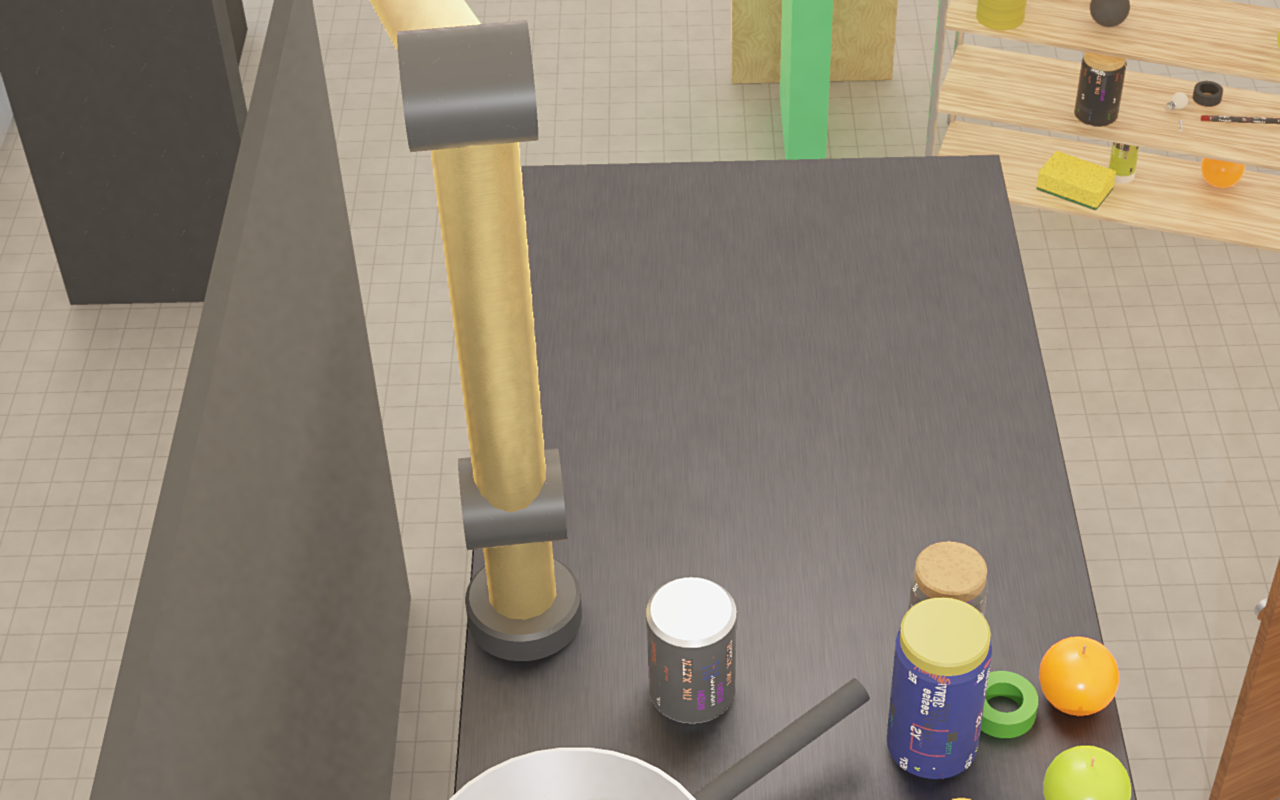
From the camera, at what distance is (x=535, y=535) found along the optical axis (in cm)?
166.2

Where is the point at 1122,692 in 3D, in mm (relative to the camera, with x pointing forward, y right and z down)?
(2653, 636, 385)

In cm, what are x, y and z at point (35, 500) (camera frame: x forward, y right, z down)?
(295.8, -88.8, 14.8)

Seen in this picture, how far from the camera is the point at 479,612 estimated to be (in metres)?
1.754

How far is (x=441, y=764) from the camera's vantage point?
2.601m

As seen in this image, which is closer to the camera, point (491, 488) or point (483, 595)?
point (491, 488)

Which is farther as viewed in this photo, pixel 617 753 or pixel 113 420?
pixel 113 420

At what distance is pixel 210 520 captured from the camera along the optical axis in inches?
63.43

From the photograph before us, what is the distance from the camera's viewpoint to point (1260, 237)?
10.818ft

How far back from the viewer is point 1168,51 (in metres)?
3.127

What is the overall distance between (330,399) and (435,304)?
107.3 centimetres

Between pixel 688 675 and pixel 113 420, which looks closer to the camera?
pixel 688 675

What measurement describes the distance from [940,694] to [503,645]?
1.284 feet

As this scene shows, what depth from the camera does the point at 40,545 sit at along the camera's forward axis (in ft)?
9.494

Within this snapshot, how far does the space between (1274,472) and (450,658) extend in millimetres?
1221

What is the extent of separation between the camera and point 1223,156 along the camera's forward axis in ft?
10.478

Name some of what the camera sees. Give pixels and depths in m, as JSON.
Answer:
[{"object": "can", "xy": [691, 649], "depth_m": 1.631}]

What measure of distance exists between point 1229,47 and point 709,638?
188.0 cm
